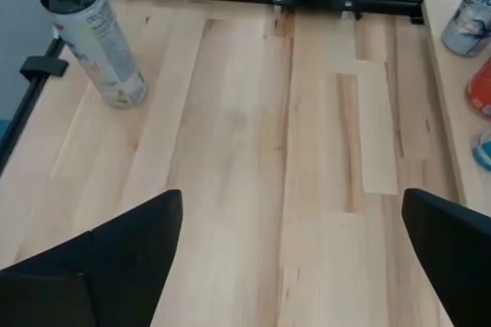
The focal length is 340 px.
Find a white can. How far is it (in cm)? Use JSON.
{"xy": [76, 3], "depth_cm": 30.8}
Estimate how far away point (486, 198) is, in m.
0.345
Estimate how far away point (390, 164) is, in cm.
41.1
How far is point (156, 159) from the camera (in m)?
0.405
